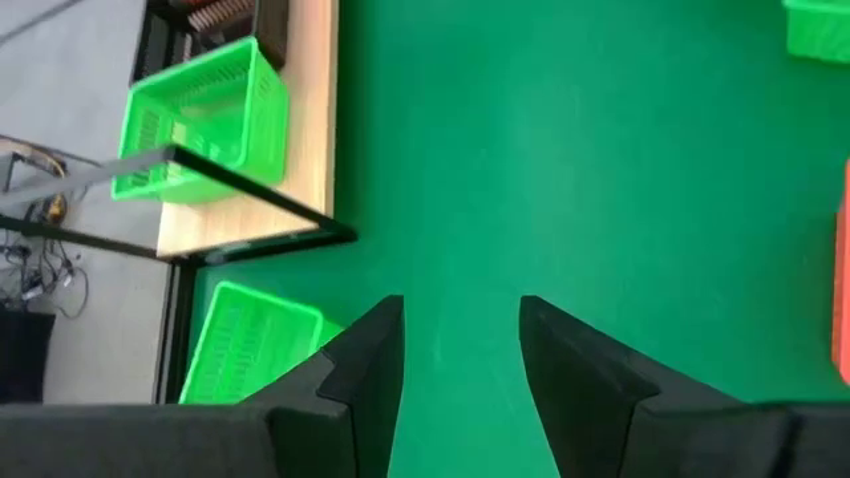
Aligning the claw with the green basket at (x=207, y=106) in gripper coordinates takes 21.8 cm left and 3.9 cm up.
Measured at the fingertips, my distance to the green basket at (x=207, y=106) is 39.3 cm.
